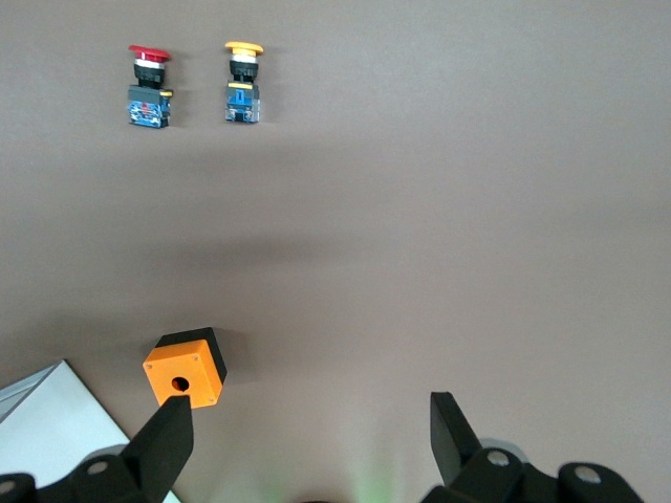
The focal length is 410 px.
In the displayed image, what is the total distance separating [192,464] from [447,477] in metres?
0.607

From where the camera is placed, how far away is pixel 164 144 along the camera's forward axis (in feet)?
1.503

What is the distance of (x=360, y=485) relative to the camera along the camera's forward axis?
25.35 inches

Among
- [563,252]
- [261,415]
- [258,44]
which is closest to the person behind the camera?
[258,44]

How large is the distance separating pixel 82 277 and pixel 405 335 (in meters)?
0.425

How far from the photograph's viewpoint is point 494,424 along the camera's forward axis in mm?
609

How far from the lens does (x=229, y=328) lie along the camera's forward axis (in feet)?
1.771

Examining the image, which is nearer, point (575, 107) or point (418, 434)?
point (575, 107)

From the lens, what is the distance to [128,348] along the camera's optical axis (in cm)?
54.6

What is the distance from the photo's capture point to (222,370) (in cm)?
54.8

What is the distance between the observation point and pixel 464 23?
16.71 inches

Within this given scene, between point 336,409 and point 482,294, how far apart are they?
0.871 ft

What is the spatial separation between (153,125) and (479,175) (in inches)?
14.55

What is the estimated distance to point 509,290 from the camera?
1.748 feet

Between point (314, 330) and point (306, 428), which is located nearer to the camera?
point (314, 330)

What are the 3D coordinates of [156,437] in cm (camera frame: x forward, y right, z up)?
(12.0, -5.4, -5.5)

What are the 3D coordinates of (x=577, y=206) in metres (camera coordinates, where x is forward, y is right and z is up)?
(0.496, 0.294, 0.057)

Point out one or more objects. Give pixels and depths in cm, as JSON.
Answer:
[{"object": "table", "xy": [310, 440], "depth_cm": 60.9}]
